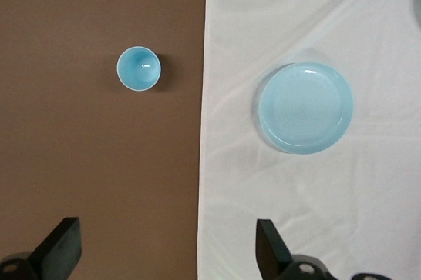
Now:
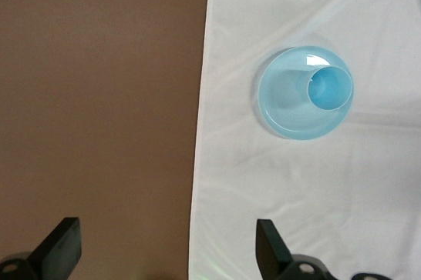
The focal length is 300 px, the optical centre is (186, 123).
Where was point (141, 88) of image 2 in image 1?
[143, 110]
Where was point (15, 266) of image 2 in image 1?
on the gripper
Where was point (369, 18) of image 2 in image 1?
[365, 32]
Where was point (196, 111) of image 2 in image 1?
[198, 130]
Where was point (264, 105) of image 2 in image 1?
[265, 121]
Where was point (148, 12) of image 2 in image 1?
[147, 36]
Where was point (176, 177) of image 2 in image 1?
[182, 195]
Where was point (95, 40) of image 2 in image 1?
[97, 64]
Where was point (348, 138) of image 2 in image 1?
[350, 150]
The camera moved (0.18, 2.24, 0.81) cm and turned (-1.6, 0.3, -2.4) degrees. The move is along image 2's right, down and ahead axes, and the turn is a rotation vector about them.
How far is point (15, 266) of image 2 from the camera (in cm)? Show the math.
In image 1: it moves with the camera, so can't triangulate
Depth by eye ≈ 10.6 cm
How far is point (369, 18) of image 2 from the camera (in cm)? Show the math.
In image 1: (365, 32)
Lens distortion: small
Corrected for the turn = (365, 32) rotated by (1.6, -0.3, 2.4) degrees = (368, 31)
Disparity in y = 31 - 18 = 13 px
Pixels from centre = 31 - 123 = -92 px
Depth = (focal length × move down - pixels from centre × move ahead) / disparity = (300 × 2.24 - (-92) × 0.81) / 13 = (672 - (-74.52)) / 13 = 746.52 / 13 = 57.4 cm
